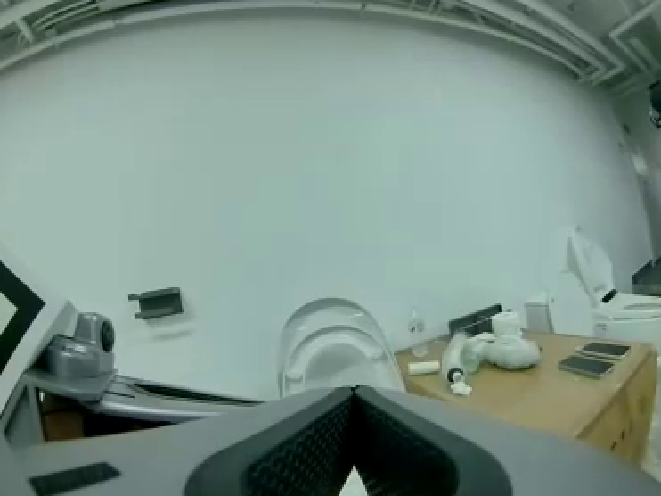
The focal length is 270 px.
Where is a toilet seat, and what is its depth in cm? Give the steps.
Position in the image: (319, 329)
Edges: (281, 349), (386, 341)
Apparent size = sqrt((386 - 281)^2 + (349 - 341)^2) = 105 px
Actual size ≈ 31.6 cm
Depth = focal length * actual size / apparent size = 270 * 31.6 / 105 = 81.3 cm
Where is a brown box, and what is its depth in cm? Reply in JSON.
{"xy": [551, 389], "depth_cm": 54.6}
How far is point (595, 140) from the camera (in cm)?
202.2
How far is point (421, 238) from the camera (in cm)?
122.7
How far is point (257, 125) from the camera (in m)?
1.045
